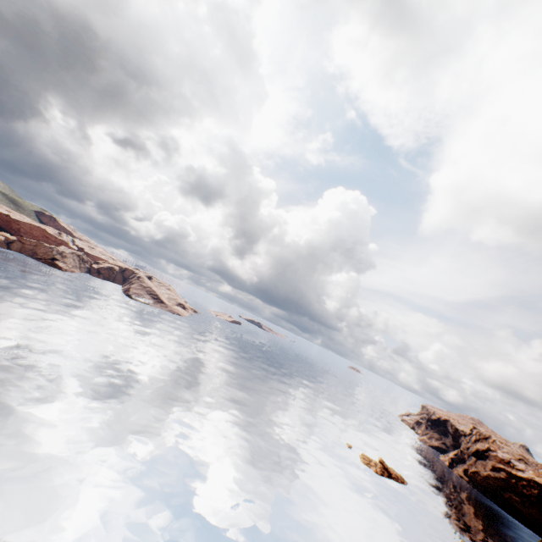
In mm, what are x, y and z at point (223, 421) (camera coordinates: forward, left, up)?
(48719, 8450, -27024)

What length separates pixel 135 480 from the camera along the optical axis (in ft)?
91.1

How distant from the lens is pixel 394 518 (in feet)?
140

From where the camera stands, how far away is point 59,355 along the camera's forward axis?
45219 mm

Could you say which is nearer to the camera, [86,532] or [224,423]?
[86,532]

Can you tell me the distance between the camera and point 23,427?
91.7 ft

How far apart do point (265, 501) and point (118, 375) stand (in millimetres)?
31314

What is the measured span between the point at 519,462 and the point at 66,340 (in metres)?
112

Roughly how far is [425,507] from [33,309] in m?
89.2

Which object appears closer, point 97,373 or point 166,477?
point 166,477

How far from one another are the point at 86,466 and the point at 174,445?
11.2 metres

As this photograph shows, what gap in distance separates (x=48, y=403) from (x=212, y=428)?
2296 cm

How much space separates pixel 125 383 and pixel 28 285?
51290mm

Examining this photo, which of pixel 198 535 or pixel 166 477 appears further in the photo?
pixel 166 477

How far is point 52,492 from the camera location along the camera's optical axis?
75.0 ft

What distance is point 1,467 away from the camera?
2292 centimetres

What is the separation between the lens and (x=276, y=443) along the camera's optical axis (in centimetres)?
4947

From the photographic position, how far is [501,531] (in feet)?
186

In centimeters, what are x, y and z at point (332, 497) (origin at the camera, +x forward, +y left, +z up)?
(4078, -924, -3409)

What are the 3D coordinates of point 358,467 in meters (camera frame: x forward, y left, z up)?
(55.59, -17.98, -40.22)

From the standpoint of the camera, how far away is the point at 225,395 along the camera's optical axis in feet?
200

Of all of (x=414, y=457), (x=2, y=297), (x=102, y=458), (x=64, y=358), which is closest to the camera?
(x=102, y=458)

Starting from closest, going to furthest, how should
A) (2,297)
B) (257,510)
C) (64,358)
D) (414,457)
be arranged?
(257,510), (64,358), (2,297), (414,457)
